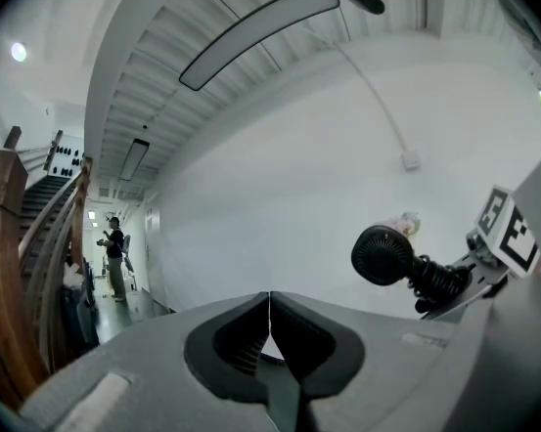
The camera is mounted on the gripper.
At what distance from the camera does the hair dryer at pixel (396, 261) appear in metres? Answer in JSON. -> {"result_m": 0.12}
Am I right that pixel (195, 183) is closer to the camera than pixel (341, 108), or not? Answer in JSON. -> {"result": false}
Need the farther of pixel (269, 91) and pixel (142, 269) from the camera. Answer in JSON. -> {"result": "pixel (142, 269)"}
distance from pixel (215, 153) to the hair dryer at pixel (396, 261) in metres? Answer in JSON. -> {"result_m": 1.62}
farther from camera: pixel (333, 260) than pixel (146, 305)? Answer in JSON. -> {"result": false}
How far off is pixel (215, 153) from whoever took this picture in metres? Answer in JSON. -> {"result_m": 1.41}
